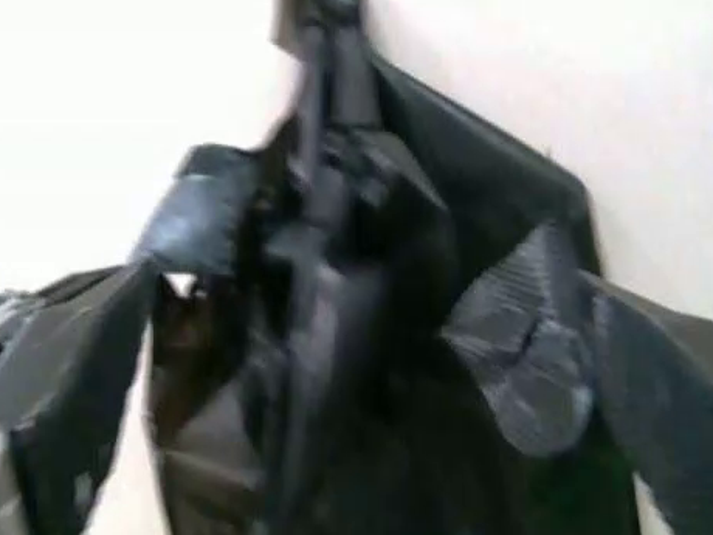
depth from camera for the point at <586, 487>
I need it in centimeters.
around 35.8 cm

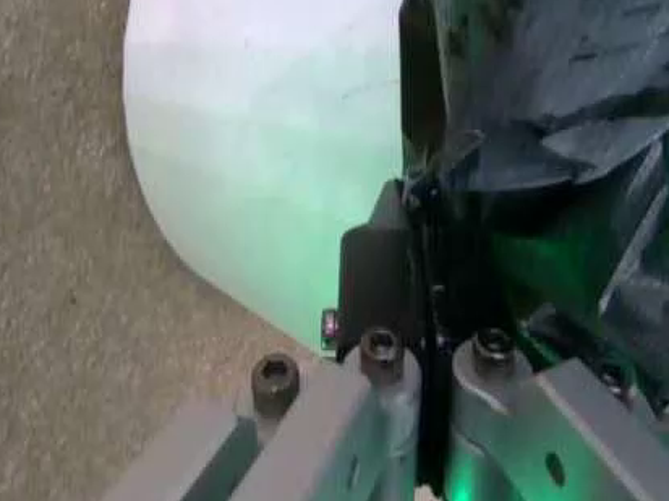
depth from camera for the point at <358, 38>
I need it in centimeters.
around 17.1 cm

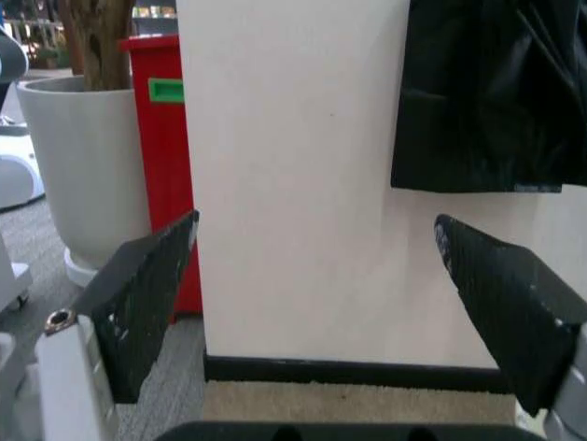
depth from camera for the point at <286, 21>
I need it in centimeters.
around 51.5 cm

